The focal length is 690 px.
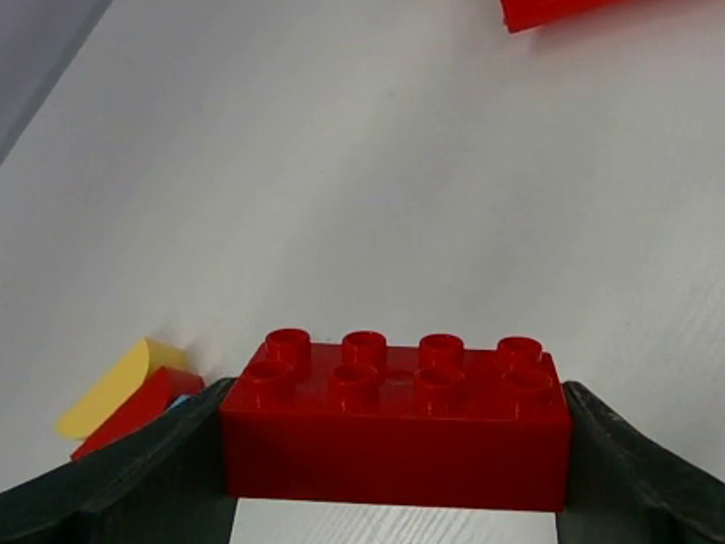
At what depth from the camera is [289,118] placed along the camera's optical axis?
381 millimetres

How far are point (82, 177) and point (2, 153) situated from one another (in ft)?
0.31

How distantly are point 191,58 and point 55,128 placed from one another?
10.0 cm

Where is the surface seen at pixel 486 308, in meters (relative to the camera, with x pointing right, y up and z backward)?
(0.057, -0.017, -0.308)

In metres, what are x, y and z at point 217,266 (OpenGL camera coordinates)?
(-0.076, 0.002, -0.368)

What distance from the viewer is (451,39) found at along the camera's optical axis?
360 millimetres

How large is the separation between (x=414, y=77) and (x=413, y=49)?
0.02 meters

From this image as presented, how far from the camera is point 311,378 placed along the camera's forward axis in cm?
13.3

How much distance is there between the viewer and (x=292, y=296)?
13.62 inches

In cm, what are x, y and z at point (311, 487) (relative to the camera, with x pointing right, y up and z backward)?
(-0.9, -4.0, -12.4)

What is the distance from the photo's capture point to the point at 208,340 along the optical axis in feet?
1.17

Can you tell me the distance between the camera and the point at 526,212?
0.32 m

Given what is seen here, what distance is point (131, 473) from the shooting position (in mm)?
94

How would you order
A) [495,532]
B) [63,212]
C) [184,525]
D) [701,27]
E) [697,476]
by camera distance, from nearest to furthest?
1. [697,476]
2. [184,525]
3. [495,532]
4. [701,27]
5. [63,212]

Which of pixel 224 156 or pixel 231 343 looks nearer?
pixel 231 343

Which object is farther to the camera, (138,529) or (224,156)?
(224,156)

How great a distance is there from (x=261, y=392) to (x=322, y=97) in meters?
0.28

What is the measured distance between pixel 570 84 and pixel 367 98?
4.11 inches

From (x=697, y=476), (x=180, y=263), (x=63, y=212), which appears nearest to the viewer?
(x=697, y=476)

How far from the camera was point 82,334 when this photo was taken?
1.267 feet

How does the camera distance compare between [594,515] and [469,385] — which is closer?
[594,515]

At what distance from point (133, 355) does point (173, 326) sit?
0.04 m

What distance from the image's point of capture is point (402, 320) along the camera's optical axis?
0.32m
